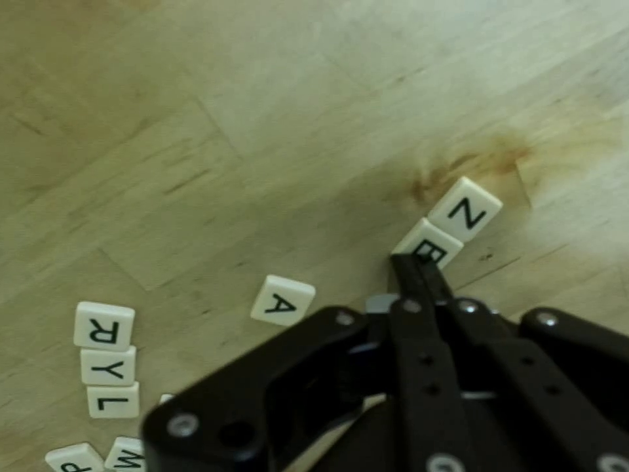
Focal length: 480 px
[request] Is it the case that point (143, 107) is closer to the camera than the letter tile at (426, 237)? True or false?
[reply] True
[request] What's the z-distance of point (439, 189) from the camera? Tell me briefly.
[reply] Point (439, 189) appears at a camera distance of 15.9 centimetres.
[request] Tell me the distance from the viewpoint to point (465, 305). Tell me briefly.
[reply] Seen from the camera, point (465, 305) lies at a depth of 12.7 centimetres.
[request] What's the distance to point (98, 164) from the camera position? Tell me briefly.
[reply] The camera sees point (98, 164) at a depth of 14.0 centimetres.
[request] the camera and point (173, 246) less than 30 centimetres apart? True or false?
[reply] True
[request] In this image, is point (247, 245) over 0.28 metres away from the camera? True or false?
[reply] False
